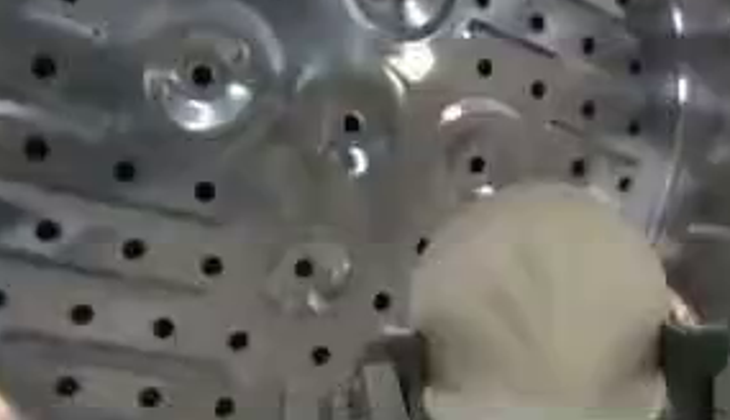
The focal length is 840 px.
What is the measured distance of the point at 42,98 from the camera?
0.25 metres

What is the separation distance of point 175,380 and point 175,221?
0.05m

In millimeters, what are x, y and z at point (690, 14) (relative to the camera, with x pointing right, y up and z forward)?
(126, 76, 305)

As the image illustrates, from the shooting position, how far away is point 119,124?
10.33 inches

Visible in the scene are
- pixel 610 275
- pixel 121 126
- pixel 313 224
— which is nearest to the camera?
pixel 610 275

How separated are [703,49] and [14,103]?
0.772 feet

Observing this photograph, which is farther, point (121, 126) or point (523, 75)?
point (523, 75)

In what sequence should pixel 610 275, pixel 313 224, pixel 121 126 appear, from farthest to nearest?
1. pixel 313 224
2. pixel 121 126
3. pixel 610 275

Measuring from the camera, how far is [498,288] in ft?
0.65

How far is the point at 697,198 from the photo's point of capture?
1.016 feet

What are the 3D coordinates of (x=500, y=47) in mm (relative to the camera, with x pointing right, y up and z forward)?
(50, 59, 299)

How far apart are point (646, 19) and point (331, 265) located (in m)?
0.15

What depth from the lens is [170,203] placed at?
27.3 centimetres

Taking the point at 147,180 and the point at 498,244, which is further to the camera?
the point at 147,180

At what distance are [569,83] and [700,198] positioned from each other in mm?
68

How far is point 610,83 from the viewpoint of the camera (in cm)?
31.6

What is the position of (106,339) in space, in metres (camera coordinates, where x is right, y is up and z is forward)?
(-0.078, -0.039, 0.278)

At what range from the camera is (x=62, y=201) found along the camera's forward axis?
26.2cm

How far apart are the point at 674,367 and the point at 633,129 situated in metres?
0.16

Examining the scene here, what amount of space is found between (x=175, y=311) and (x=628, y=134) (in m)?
0.18

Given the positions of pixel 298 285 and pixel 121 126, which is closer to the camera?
pixel 121 126

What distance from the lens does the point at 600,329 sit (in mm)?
189

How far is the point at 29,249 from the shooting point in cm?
26.2
